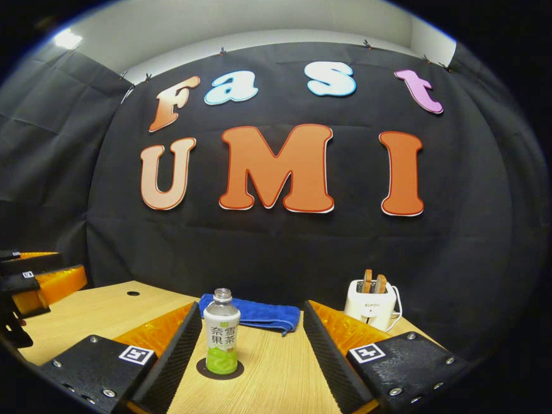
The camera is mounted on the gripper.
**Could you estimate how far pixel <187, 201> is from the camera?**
The distance between the lens and pixel <187, 201> is 24.1 in.

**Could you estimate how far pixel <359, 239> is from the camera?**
The distance between the lens and pixel <359, 239> is 19.8 in.

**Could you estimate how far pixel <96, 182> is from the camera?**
The distance between the lens and pixel <96, 182> is 28.2 in.

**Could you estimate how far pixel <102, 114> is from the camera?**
The distance between the lens and pixel <102, 114> is 28.1 in.

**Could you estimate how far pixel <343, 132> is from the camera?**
The distance between the lens and pixel <343, 132> is 21.2 in.

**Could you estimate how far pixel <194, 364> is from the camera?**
The distance between the lens and pixel <194, 364> is 9.2 in.

